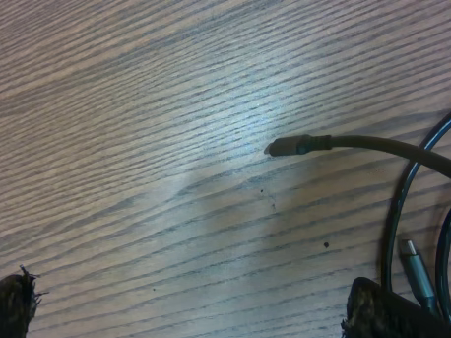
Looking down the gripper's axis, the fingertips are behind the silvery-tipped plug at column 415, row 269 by 6cm.
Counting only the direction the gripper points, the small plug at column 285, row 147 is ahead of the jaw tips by 10cm.
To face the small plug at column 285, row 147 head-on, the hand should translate 5cm right and 1cm up.
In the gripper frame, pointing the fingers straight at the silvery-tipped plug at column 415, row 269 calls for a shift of 11cm right and 4cm down.
